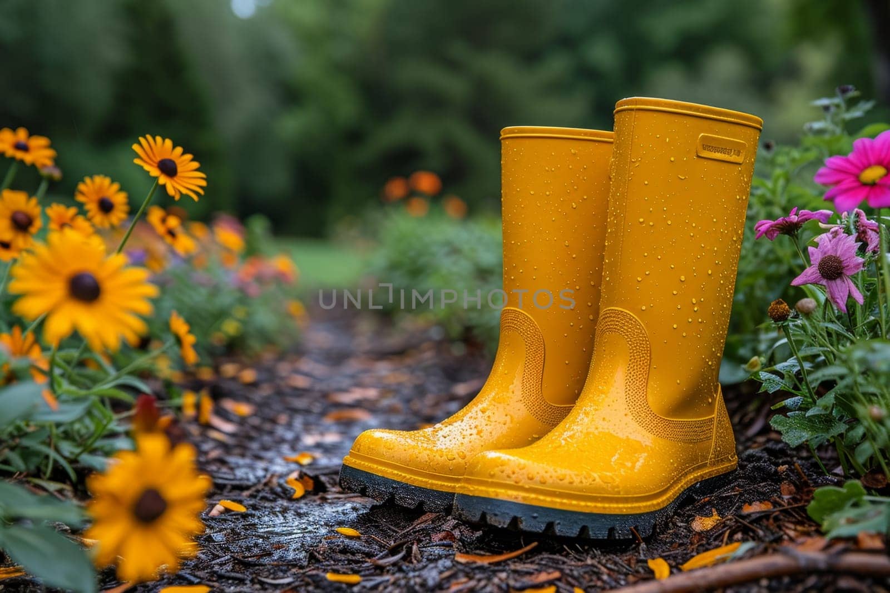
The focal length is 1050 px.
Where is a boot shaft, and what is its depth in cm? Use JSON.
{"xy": [676, 242], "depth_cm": 81.1}
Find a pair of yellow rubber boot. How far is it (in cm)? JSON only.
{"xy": [603, 354], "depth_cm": 83.1}
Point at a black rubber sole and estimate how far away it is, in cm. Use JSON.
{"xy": [574, 517], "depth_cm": 73.3}
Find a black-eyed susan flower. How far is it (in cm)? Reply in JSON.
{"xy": [82, 290], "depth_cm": 62.7}
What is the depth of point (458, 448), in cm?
84.2
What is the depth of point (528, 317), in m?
0.902
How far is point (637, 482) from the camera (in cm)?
75.3
